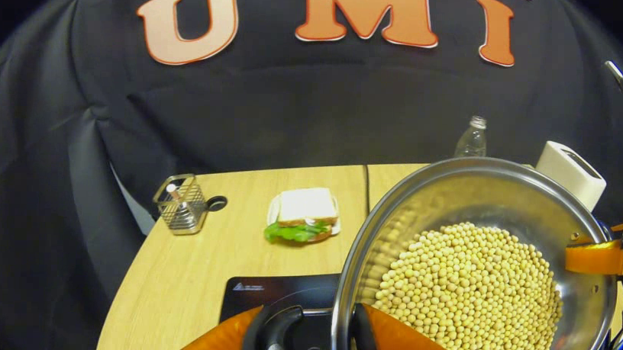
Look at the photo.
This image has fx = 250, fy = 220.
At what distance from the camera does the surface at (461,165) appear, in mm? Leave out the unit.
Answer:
182
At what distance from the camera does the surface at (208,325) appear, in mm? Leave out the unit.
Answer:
272
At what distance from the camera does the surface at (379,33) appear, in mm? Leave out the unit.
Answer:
473
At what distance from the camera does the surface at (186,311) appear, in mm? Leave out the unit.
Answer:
291
